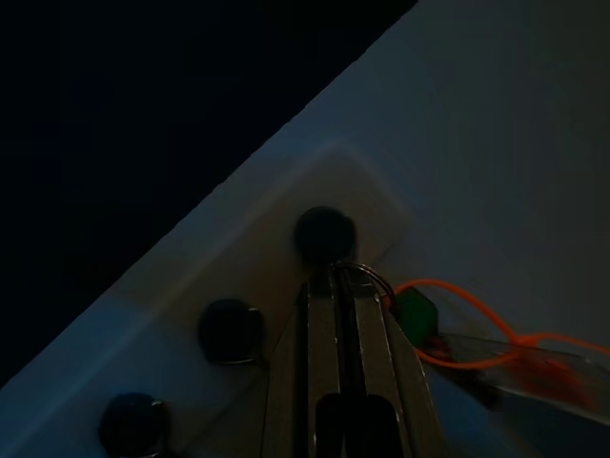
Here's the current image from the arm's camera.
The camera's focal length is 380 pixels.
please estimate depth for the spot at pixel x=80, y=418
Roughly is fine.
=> It's 108 mm away.
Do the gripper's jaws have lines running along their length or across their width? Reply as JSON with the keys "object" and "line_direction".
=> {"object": "gripper jaws", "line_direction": "along their length"}
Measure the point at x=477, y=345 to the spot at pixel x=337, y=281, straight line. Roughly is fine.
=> The distance is about 43 mm.
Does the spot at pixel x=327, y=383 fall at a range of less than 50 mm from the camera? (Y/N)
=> N.
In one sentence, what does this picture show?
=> A gripper with a thin metal ring at its tip, near an orange loop and a green item, in front of a pale surface with dark round shapes in poor light.
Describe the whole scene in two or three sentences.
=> In a dimly lit view, a gripper reaches up from the bottom edge toward a pale surface with a row of dark round shapes on it. A thin metal ring is at the gripper's tip, with an orange loop and a green item beside it. The upper left of the picture is almost completely black.
